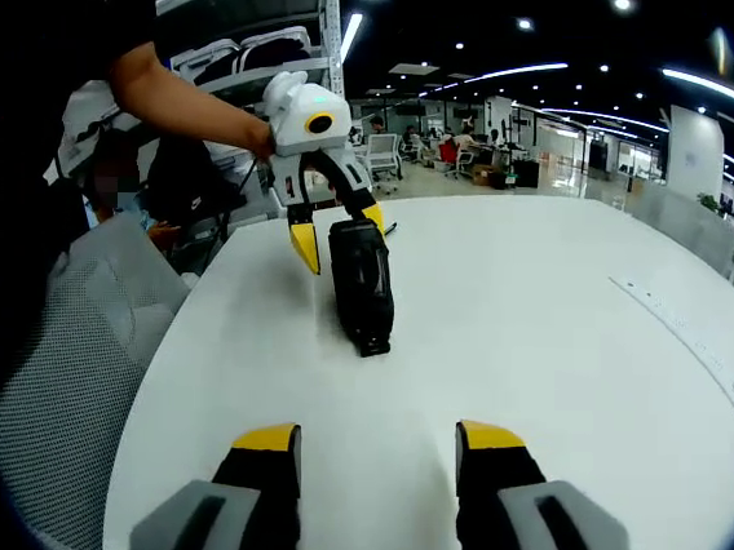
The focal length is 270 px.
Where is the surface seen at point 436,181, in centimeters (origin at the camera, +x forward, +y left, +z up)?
(408.8, -108.0, 150.8)

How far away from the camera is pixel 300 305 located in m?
0.279

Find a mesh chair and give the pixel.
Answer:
(53, 350)

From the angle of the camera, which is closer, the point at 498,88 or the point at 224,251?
the point at 224,251

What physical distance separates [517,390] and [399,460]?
98 millimetres

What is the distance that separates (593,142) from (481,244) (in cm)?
640.4

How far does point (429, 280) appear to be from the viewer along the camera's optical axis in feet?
0.986

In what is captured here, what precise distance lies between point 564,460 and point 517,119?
20.604 ft

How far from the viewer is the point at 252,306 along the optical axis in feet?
0.932

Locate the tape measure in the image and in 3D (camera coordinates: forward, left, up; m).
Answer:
(361, 279), at (0.207, 0.004, -0.003)

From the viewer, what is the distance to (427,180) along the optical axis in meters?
4.186

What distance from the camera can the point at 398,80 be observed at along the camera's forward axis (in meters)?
4.812

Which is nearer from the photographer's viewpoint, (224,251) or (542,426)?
(542,426)

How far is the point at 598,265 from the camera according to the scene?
305 millimetres

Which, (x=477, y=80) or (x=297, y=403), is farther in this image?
(x=477, y=80)

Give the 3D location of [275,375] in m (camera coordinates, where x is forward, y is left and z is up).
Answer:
(0.197, 0.073, -0.078)

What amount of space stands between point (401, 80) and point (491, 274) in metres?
6.218

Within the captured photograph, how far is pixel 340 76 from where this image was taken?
0.808 m

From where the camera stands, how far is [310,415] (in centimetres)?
16.4
